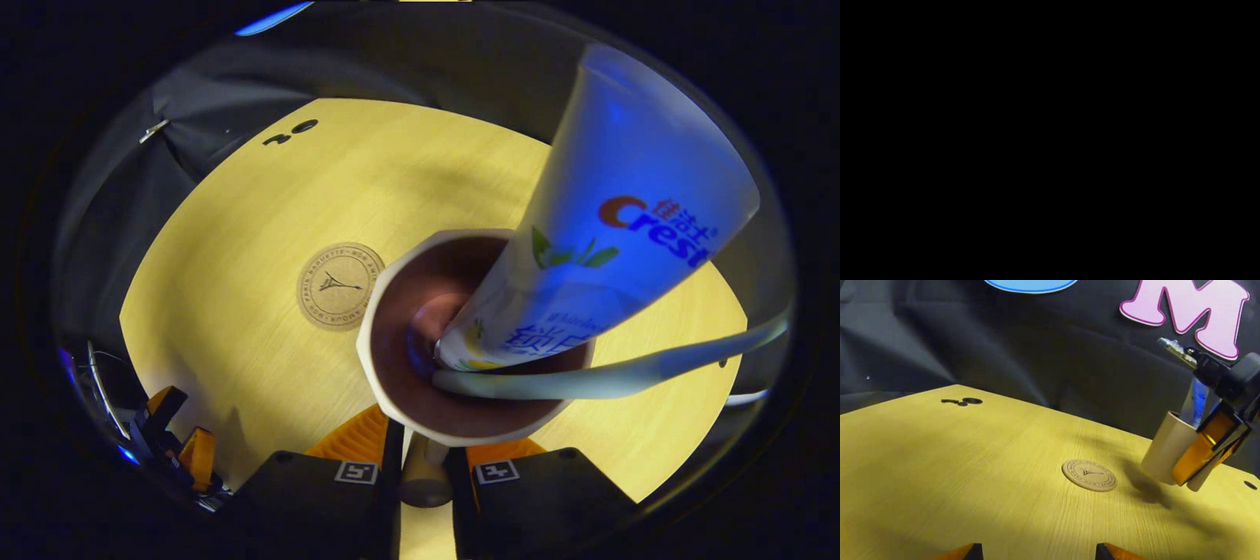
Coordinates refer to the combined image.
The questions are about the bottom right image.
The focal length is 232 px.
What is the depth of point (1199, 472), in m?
0.259
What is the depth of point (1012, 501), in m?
0.249
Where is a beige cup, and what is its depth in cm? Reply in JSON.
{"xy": [1165, 438], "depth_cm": 28.8}
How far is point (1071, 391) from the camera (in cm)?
62.3
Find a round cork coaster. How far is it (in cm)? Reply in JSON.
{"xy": [1090, 474], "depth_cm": 35.0}
